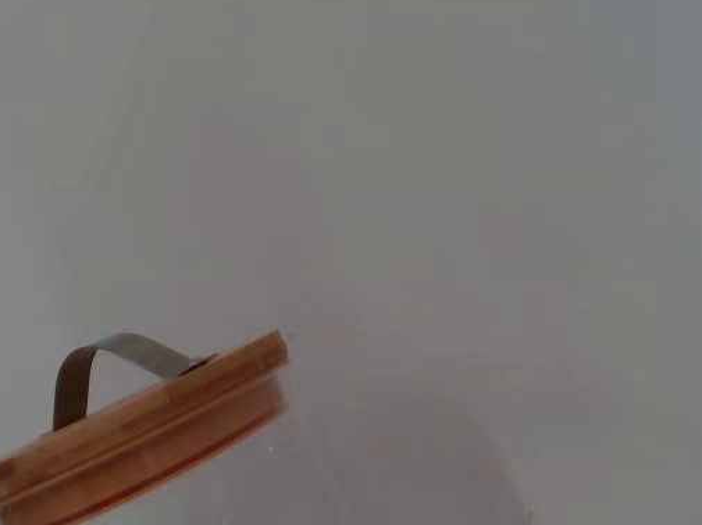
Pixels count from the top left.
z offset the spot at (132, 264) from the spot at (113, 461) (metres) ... 0.194
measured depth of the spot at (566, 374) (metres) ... 0.414
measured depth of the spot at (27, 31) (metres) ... 0.499
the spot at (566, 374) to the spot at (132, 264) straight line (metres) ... 0.250
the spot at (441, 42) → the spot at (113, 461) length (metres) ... 0.254
